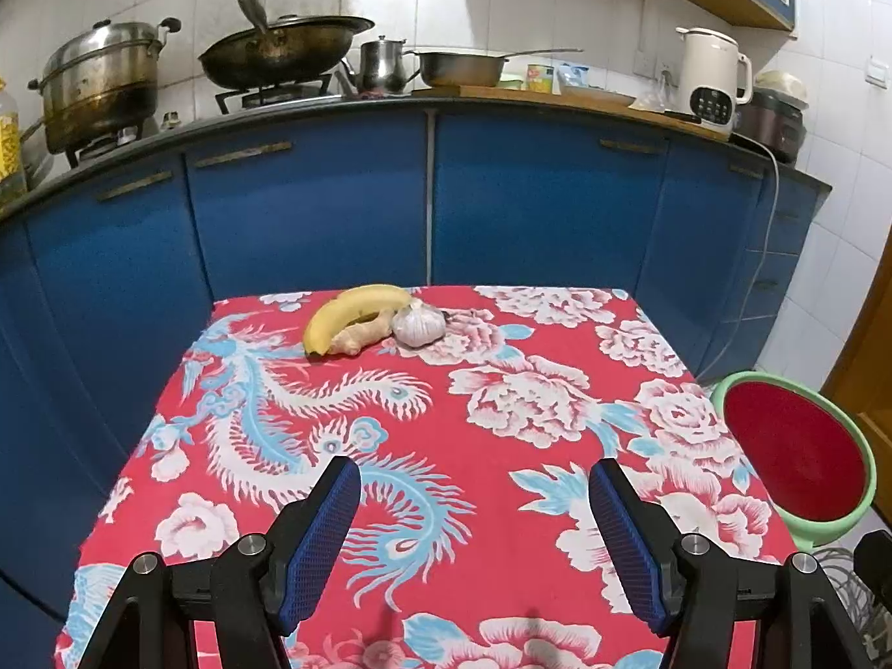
<question>Next, the distance between the garlic bulb at x=420, y=325 and the banana at x=362, y=301. Tell me briefly.</question>
<answer>Looks like 8.5 centimeters.</answer>
<question>I'm curious how wide the garlic bulb at x=420, y=325 is. Answer in a sentence.</question>
<answer>My estimate is 5.2 centimeters.</answer>
